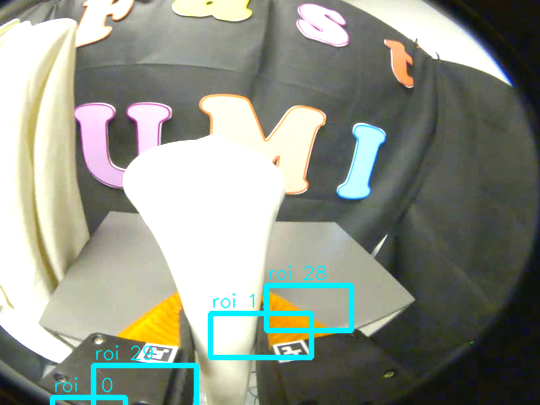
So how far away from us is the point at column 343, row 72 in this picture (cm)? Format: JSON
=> {"estimate_cm": 50.7}
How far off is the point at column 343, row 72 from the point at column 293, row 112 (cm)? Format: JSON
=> {"estimate_cm": 24.7}
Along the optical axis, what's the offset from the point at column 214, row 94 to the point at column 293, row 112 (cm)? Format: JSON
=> {"estimate_cm": 8.0}
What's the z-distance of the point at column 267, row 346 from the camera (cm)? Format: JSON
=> {"estimate_cm": 7.7}
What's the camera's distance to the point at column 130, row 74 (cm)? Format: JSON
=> {"estimate_cm": 35.2}
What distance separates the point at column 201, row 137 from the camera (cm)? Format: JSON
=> {"estimate_cm": 49.3}
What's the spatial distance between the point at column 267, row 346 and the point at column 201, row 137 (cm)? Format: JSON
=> {"estimate_cm": 52.0}
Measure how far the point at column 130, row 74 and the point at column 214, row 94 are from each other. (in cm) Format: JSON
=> {"estimate_cm": 23.2}
